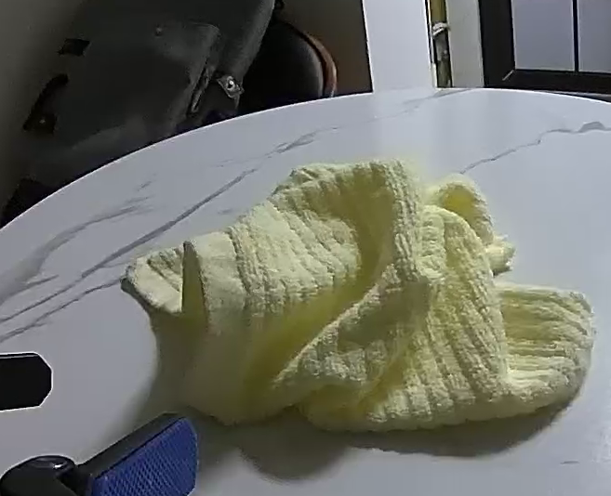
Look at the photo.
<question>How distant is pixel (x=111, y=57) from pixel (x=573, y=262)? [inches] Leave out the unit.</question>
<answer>31.0</answer>
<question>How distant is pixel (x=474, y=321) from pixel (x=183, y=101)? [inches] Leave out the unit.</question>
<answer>27.9</answer>
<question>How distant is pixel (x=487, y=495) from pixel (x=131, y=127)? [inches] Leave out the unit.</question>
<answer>31.2</answer>
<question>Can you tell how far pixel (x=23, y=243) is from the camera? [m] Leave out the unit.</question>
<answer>0.478</answer>
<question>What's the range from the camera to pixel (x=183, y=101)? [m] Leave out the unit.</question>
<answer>0.897</answer>
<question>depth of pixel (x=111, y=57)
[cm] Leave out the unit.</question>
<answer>94.2</answer>
